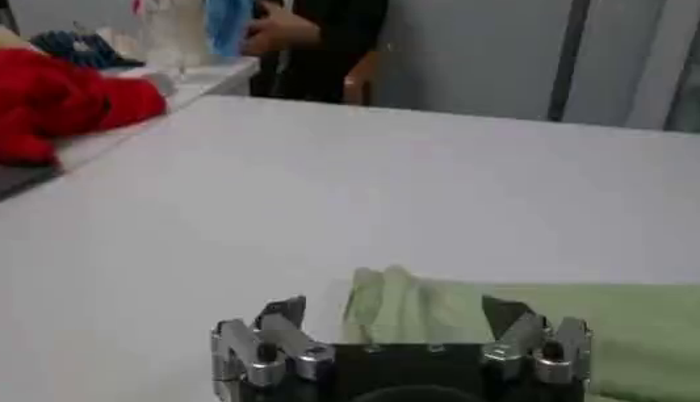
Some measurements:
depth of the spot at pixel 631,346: 25 cm
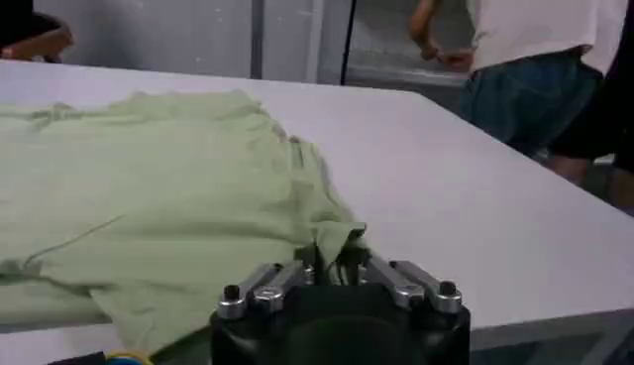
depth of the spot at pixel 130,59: 174 cm
